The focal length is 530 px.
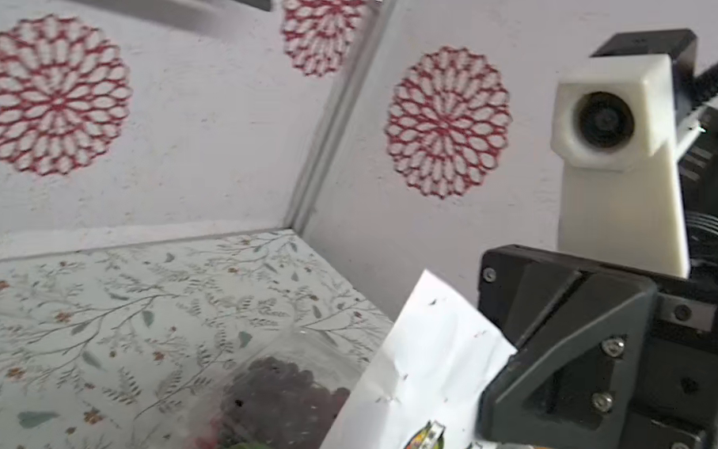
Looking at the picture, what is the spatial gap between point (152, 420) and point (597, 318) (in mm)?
435

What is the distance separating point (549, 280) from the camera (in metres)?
0.190

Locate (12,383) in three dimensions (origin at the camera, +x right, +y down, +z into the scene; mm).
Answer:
(-305, 131, 445)

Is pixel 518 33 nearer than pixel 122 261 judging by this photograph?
No

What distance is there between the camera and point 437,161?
870mm

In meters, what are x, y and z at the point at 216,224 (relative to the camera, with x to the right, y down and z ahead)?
(-0.230, 0.004, 0.851)

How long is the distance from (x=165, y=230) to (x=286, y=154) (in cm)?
23.4

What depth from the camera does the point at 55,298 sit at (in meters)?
0.552

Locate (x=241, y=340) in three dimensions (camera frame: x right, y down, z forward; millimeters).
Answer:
(-143, 133, 624)

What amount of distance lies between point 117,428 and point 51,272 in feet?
0.699

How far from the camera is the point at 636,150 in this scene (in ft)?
0.608

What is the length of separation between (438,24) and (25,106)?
0.577 m

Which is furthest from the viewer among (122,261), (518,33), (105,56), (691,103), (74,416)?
(518,33)

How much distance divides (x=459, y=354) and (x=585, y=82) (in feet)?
0.330

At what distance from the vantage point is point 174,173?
743 millimetres

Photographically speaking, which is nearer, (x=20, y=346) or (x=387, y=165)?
(x=20, y=346)

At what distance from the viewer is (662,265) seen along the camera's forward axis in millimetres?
198

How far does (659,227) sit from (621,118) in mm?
40

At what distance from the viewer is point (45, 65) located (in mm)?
553

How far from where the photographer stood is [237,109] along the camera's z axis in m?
0.772

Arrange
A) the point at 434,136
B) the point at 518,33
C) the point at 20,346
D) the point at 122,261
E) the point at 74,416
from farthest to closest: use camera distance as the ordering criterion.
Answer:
the point at 434,136 → the point at 518,33 → the point at 122,261 → the point at 20,346 → the point at 74,416

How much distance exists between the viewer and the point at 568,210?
21.3 cm

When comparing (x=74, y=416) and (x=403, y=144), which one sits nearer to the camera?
(x=74, y=416)
